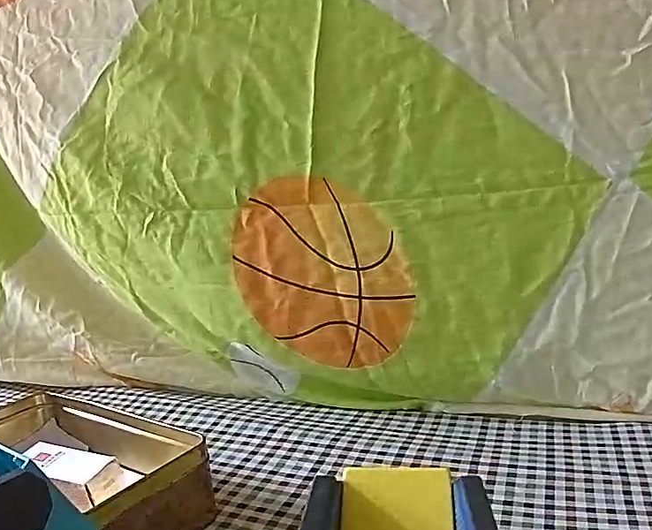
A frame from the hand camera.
Query: Where along the depth axis is pixel (424, 127), counting from the camera?
Result: ~0.415 m
Query: Find out if pixel (110, 186) is farther than 0.7 m from the camera
Result: no
Query: Determine whether pixel (433, 102) is positioned at a distance of less than 0.27 m from the camera.
Result: no
